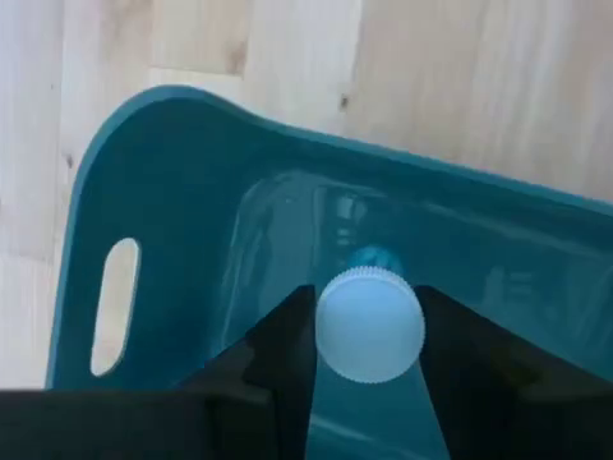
Q1. Pick the farther one: the surface at (395, 137) or the white cap seen at (368, 325).
A1. The more distant is the surface at (395, 137).

Q2. Range to the surface at (81, 437)? Answer in cm.
A2. That's 3.7 centimeters.

Q3. Relative to the camera, is the surface at (216, 256) farther off than the surface at (92, 336)?
A3. Yep

Q4. Depth estimate for the surface at (139, 123), please. Answer in cm.
A4. Approximately 10.7 centimeters.

Q5. Find out if the surface at (378, 139) is farther than 30 centimeters from the camera
A5. Nope

Q6. What's the distance between the surface at (216, 256) and the white cap seen at (368, 325)? Answer in cm.
A6. My estimate is 10.1 centimeters.

Q7. From the camera, how far is the surface at (471, 129)? Answer in cm.
A7. Maybe 15.6 centimeters.

